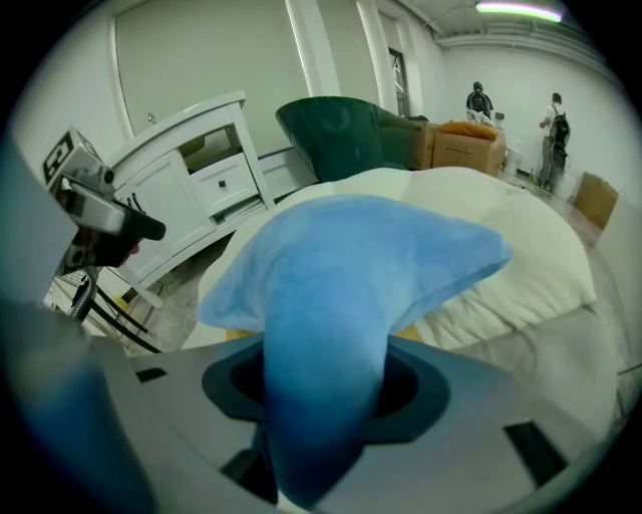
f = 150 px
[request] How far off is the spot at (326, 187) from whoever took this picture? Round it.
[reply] ~51 centimeters
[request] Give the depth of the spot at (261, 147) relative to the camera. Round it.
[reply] ~107 centimeters
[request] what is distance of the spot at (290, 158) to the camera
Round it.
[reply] ~111 centimeters
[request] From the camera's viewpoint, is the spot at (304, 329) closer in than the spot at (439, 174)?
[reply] yep
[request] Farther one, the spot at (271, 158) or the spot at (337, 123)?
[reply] the spot at (271, 158)
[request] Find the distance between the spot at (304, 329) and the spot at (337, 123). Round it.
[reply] ~95 centimeters
